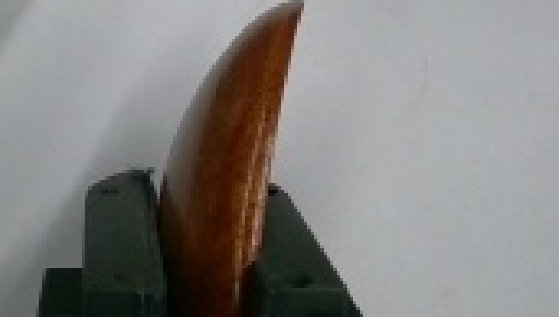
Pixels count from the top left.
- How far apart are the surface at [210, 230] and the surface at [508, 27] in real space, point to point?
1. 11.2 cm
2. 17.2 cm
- 1.
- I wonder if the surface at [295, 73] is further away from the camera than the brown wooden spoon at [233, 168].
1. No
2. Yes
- 2.
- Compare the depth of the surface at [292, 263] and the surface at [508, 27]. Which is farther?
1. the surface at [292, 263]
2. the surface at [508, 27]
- 2.
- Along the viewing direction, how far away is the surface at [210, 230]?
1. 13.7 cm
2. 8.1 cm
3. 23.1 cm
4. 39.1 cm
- 2.
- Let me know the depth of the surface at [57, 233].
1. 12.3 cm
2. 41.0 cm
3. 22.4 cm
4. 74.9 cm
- 1.
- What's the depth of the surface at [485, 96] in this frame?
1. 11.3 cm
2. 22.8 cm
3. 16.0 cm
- 3.
